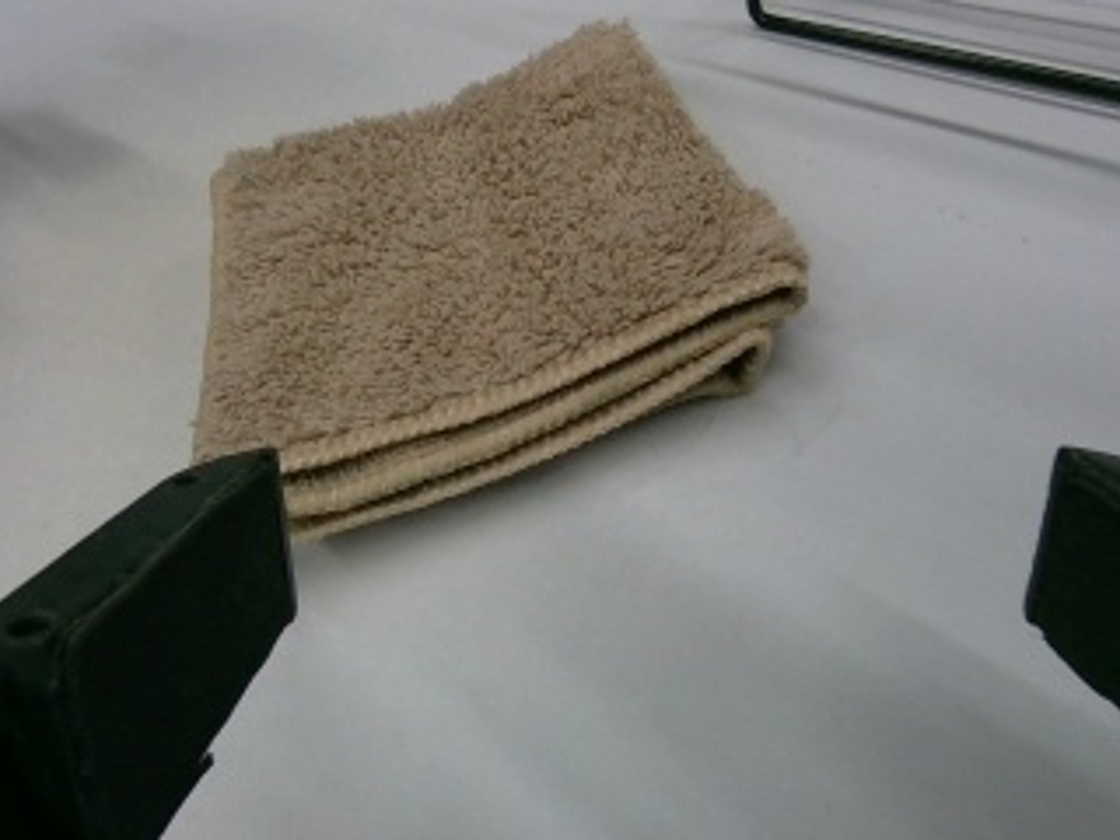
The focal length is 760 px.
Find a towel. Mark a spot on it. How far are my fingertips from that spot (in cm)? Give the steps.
Where the fingertips would meet: pixel (646, 463), depth: about 11.2 cm
Towel: pixel (509, 271), depth: about 17.1 cm
Forward = object depth - fingertip depth = 17.1 - 11.2 = 5.9 cm
Right of the fingertips: about -2.6 cm
Down from the fingertips: about -4.0 cm
Total distance = sqrt(forward^2 + right^2 + down^2) = sqrt(5.9^2 + (-2.6)^2 + (-4.0)^2) = 7.6 cm
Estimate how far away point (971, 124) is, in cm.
19.6
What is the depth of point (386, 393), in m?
0.154
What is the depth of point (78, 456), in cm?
18.9
